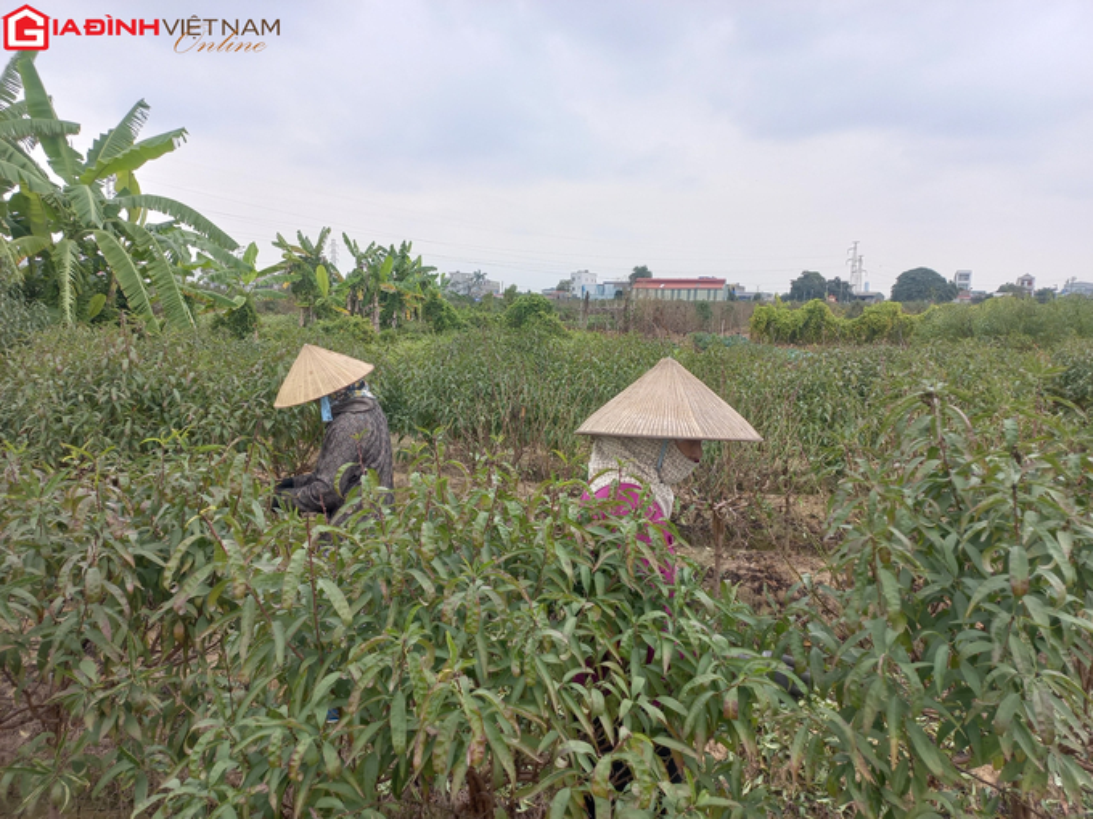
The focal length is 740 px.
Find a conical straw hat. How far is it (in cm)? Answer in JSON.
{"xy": [669, 410], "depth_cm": 205.1}
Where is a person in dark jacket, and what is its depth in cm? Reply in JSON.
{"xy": [341, 435], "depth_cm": 258.4}
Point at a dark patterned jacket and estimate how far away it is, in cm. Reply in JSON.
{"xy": [341, 450], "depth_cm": 258.1}
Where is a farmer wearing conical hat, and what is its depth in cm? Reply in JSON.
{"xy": [653, 468], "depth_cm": 205.1}
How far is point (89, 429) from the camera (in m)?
3.180
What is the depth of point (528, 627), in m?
1.315
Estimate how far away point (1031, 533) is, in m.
1.222
